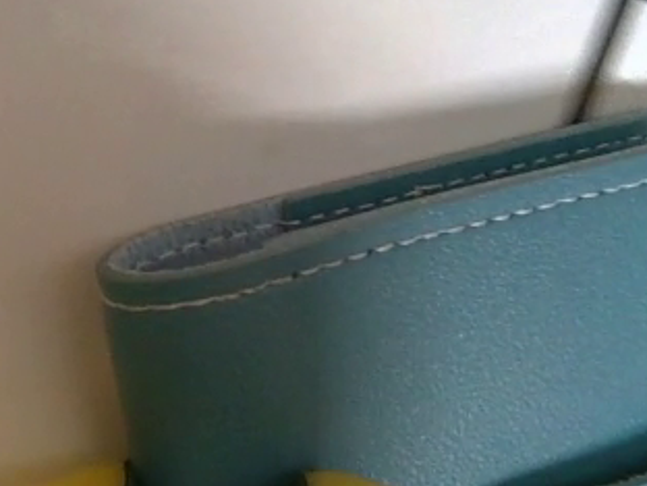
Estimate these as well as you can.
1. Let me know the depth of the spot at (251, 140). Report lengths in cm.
8.9 cm
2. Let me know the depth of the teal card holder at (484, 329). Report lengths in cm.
9.6 cm
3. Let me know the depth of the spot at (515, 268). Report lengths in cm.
9.5 cm
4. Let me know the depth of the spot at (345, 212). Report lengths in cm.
9.2 cm
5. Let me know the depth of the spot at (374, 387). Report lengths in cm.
9.1 cm
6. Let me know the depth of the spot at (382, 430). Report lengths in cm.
9.3 cm
